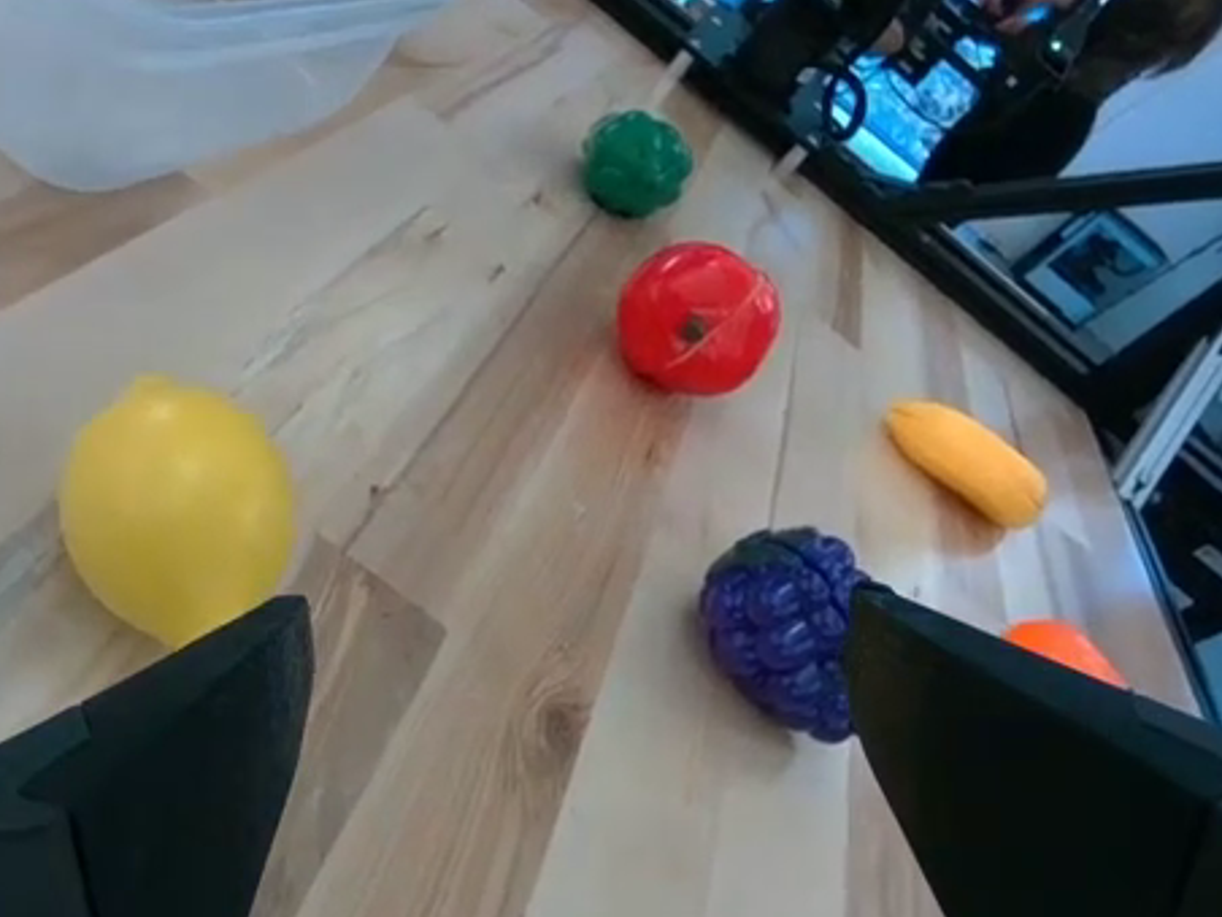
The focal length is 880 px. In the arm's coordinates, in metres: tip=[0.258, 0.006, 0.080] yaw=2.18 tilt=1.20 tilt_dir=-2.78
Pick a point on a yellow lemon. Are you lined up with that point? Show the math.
Yellow lemon: pixel (177, 499)
Spot straight below the gripper: (284, 865)
Gap right in the image ≈ -0.044 m
Gap up in the image ≈ 0.042 m
Image right, in the arm's axes = (cos(yaw), sin(yaw)) = (cos(2.18), sin(2.18)) = (-0.572, 0.820)
Image up, in the arm's axes = (-sin(yaw), cos(yaw)) = (-0.820, -0.572)
Move = gap right · image right + gap up · image up = -0.044 · (-0.572, 0.820) + 0.042 · (-0.820, -0.572) = (-0.009, -0.060) m
Goal = tip + move = (0.258, 0.006) + (-0.009, -0.060) = (0.249, -0.054) m
Length of the move = √((-0.009)² + (-0.060)²) = 0.061 m
Lined up (within 0.02 m)? 0.061 ≥ 0.02, so no
